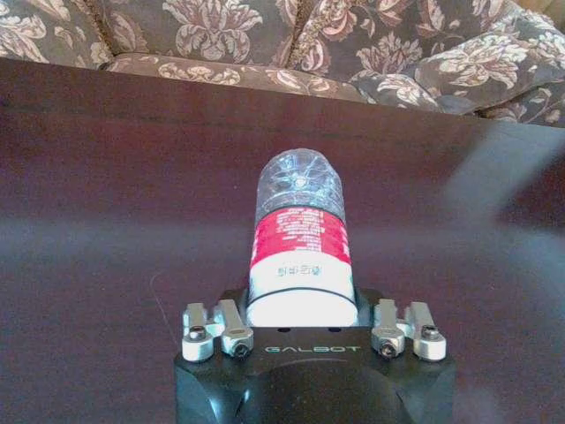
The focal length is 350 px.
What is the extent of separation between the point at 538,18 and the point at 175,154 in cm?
155.9

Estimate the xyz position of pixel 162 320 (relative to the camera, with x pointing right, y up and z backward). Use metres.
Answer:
(-0.075, -0.064, -0.214)

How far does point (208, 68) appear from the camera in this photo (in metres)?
1.16

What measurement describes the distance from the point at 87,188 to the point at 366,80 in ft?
3.94

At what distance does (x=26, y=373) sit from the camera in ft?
0.60

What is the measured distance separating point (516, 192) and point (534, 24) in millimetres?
1275

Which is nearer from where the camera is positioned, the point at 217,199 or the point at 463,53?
the point at 217,199

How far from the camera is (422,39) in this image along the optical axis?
126.4 cm

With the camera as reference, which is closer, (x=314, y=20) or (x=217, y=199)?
(x=217, y=199)

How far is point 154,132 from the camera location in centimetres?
31.7

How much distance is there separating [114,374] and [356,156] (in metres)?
0.28

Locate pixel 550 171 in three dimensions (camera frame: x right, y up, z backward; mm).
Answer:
(324, 54, -418)

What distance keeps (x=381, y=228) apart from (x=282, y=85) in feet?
3.22

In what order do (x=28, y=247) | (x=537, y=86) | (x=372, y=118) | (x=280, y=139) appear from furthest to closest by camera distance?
(x=537, y=86) → (x=372, y=118) → (x=280, y=139) → (x=28, y=247)

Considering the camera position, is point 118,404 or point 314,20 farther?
point 314,20

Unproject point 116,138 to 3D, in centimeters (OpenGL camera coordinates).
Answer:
(-14.6, 6.8, -30.1)

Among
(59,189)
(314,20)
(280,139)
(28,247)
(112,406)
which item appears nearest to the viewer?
(112,406)

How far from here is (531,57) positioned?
1.08 meters

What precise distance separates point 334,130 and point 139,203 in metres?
0.22

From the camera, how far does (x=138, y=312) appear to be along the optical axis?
0.702 ft

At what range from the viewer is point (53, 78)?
0.34 metres

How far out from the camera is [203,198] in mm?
280

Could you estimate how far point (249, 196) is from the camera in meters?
0.29
